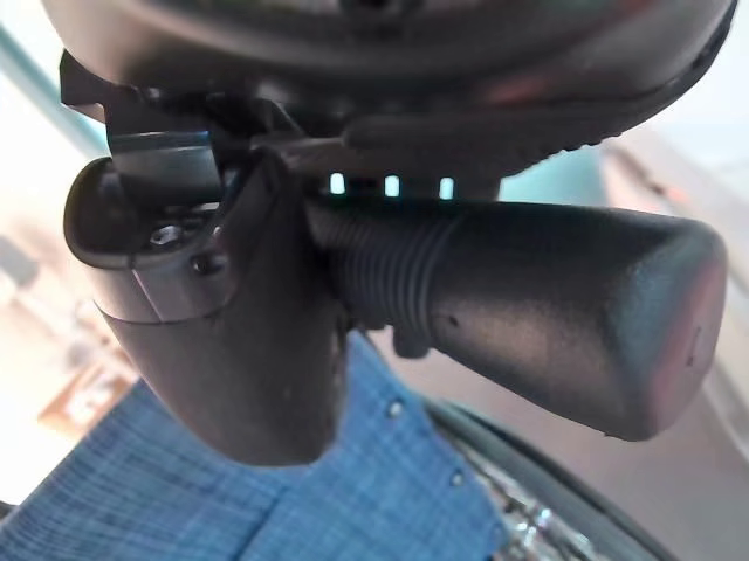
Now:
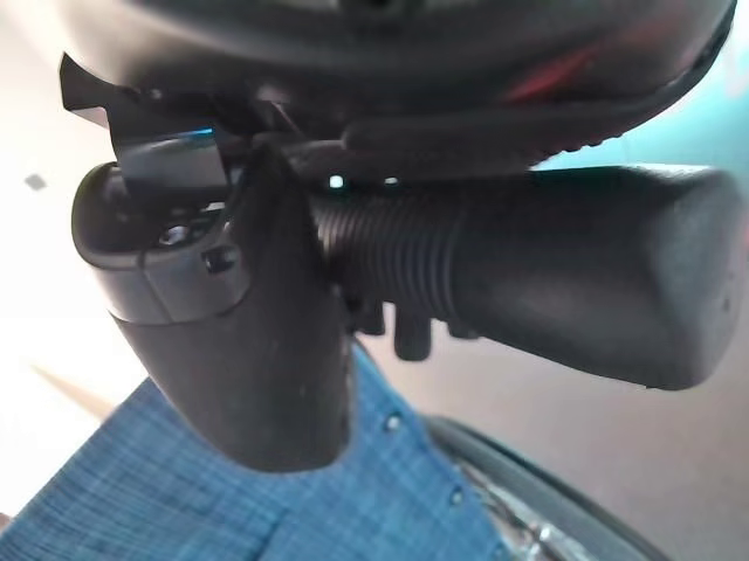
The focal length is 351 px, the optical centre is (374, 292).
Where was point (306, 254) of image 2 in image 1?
on the gripper
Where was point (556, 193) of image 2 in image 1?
on the gripper
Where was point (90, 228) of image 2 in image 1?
on the gripper
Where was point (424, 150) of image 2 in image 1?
on the gripper
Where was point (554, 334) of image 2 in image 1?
on the gripper
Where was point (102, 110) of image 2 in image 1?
on the gripper
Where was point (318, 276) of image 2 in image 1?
on the gripper
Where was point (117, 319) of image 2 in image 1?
on the gripper
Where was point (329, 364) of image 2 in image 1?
on the gripper
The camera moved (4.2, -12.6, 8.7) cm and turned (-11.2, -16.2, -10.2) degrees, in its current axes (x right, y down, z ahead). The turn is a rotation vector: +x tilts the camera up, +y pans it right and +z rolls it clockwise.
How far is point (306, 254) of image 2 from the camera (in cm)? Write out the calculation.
Same point in image 1: it moves with the camera, so can't triangulate
Depth ≈ 7.7 cm
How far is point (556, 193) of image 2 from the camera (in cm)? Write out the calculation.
Same point in image 1: it moves with the camera, so can't triangulate
Depth ≈ 6.6 cm
